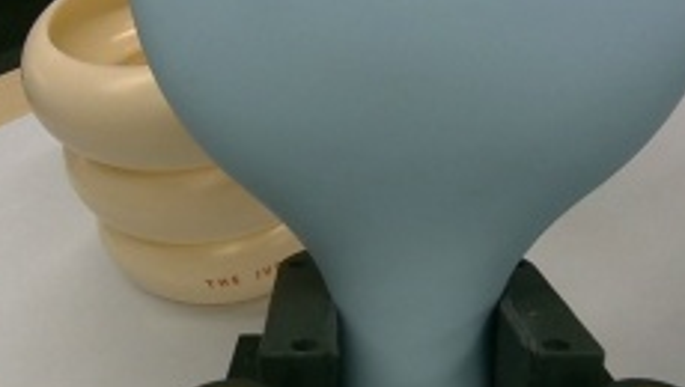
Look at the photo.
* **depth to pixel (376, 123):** 7.0 centimeters
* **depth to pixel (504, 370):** 8.0 centimeters
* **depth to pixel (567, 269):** 24.6 centimeters
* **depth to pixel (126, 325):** 24.4 centimeters
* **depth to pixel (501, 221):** 7.6 centimeters
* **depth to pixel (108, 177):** 20.8 centimeters
